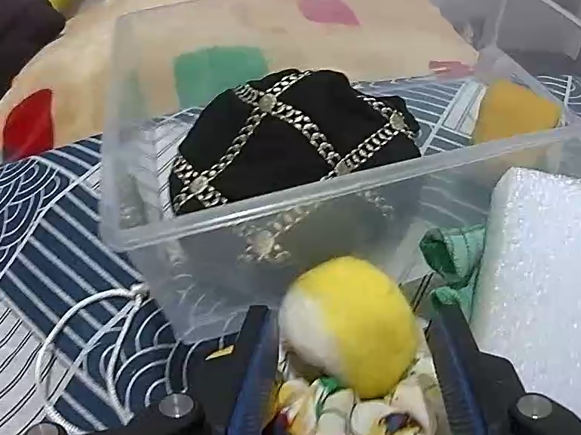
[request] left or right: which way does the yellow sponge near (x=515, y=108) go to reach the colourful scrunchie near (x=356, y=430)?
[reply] left
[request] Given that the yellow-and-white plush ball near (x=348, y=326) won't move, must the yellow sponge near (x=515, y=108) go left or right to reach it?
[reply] left
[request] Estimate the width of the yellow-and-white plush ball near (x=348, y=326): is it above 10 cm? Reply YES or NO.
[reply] NO
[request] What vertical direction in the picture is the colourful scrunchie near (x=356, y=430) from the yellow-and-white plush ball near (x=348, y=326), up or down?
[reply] down
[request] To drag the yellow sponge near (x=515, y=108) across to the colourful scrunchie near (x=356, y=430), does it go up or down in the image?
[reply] down
